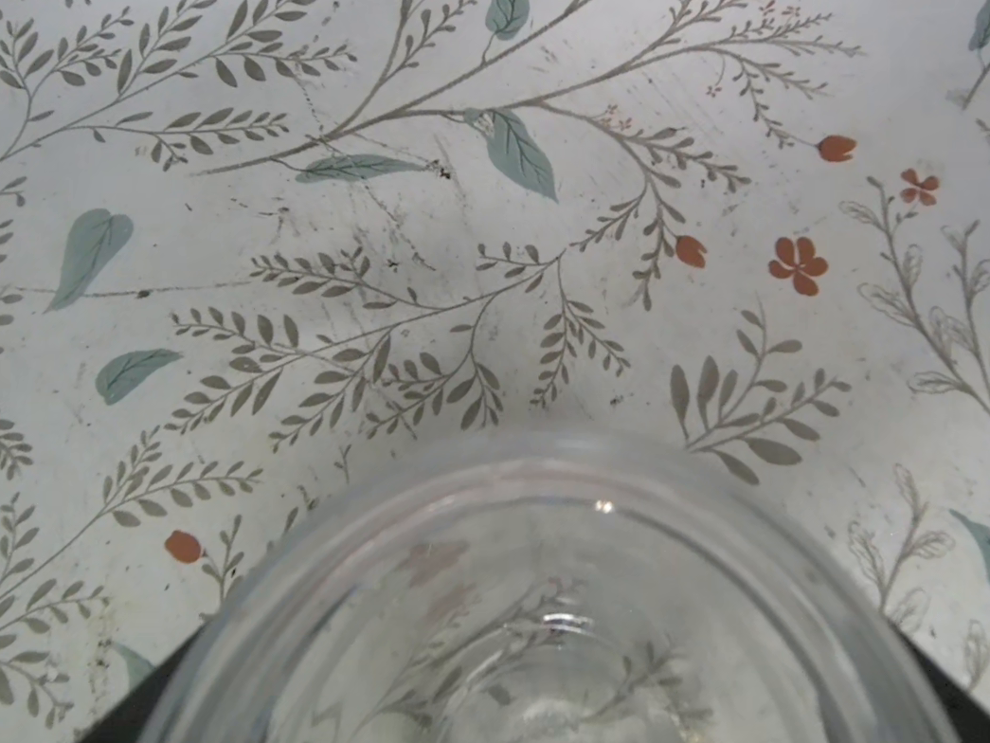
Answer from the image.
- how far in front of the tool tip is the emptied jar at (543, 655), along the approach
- 3.3 cm.
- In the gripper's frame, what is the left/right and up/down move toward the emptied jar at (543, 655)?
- 0.4 cm to the left, 4.9 cm down.
